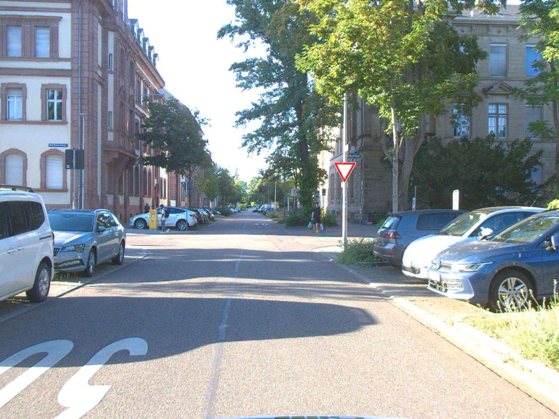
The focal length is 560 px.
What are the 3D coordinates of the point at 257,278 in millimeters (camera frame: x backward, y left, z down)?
(-12451, 477, 1441)

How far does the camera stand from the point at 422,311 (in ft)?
27.9

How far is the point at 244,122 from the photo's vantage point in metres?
46.9

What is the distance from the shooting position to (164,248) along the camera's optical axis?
864 inches

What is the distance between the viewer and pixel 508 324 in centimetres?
559

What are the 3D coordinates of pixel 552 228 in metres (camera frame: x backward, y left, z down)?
(-8.26, -4.03, 0.26)

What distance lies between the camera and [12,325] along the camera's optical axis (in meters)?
7.61

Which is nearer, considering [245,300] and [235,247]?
[245,300]

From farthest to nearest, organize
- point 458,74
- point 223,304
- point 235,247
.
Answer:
point 235,247 → point 458,74 → point 223,304

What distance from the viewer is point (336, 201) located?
213 feet

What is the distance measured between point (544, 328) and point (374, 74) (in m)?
11.9

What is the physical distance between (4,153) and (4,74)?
499 cm

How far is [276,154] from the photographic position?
48847mm

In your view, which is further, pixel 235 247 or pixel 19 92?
pixel 19 92

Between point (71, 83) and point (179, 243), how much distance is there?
63.6 feet

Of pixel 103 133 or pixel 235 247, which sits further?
pixel 103 133

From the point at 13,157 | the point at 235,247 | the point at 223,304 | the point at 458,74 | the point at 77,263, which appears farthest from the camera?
the point at 13,157

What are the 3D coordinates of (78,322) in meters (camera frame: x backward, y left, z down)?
(-7.70, 2.72, 1.46)

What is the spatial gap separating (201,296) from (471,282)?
4.54 meters

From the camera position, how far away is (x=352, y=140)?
161 feet

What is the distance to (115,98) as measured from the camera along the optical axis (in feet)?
137

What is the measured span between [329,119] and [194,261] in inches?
916

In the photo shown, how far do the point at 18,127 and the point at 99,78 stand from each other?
20.5 ft
